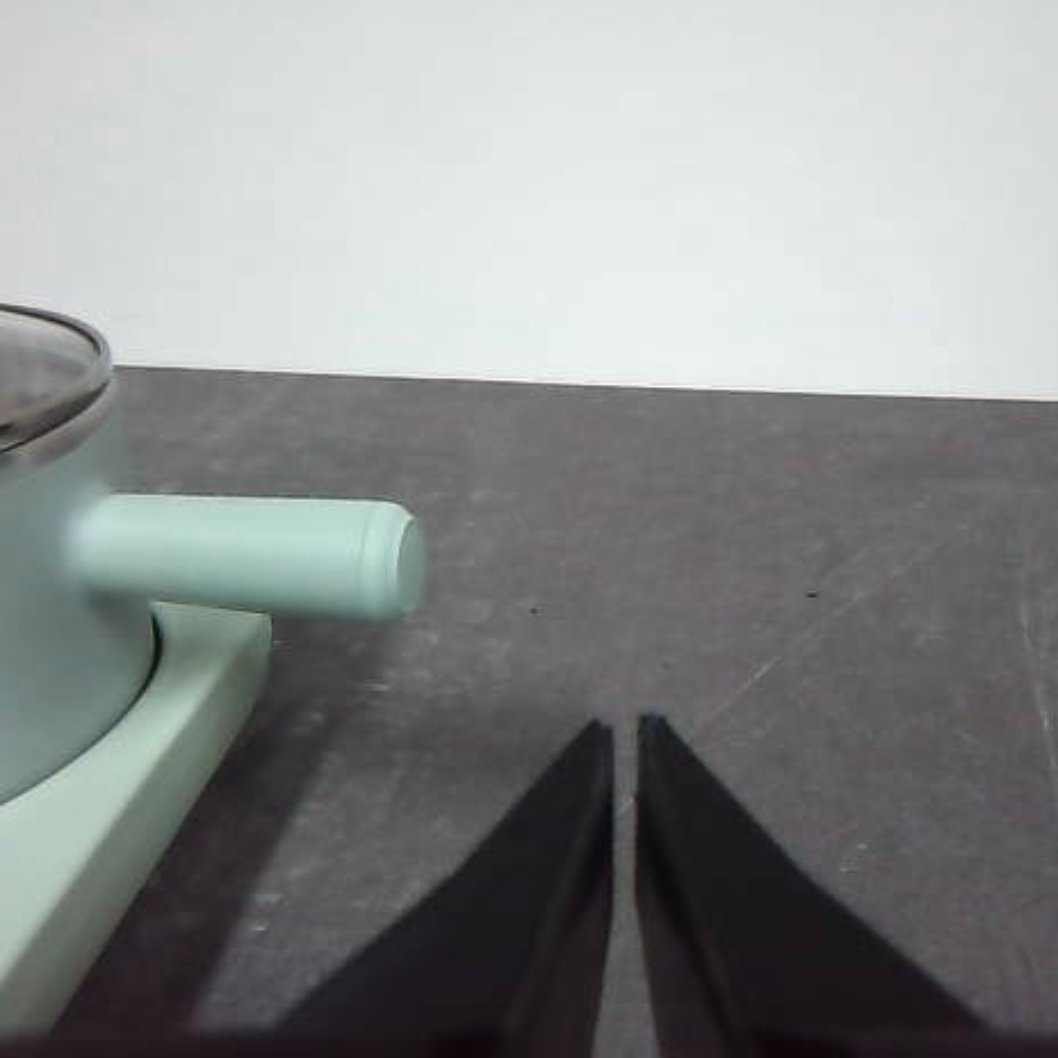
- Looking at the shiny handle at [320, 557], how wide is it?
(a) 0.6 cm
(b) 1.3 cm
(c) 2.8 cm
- c
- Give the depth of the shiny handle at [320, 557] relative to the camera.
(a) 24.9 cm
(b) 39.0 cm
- a
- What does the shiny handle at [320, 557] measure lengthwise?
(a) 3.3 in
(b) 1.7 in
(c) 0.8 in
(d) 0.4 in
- a
